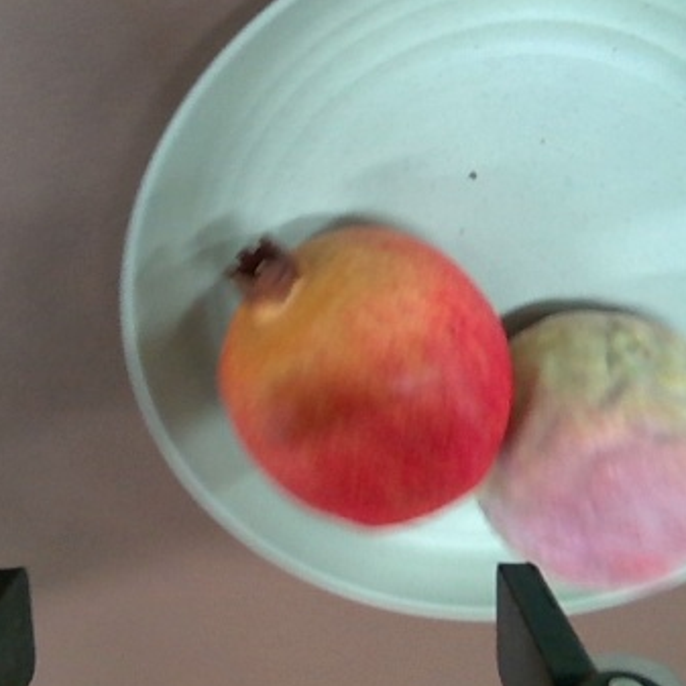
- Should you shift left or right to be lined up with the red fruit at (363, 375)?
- I'd say right.
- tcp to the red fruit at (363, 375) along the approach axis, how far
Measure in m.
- Something like 0.033 m.
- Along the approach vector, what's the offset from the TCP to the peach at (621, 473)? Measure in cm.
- 4.2 cm ahead.
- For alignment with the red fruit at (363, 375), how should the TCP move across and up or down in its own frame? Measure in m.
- The gripper should go 0.023 m to the right and 0.036 m up.
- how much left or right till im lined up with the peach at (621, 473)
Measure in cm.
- 9.1 cm to the right.
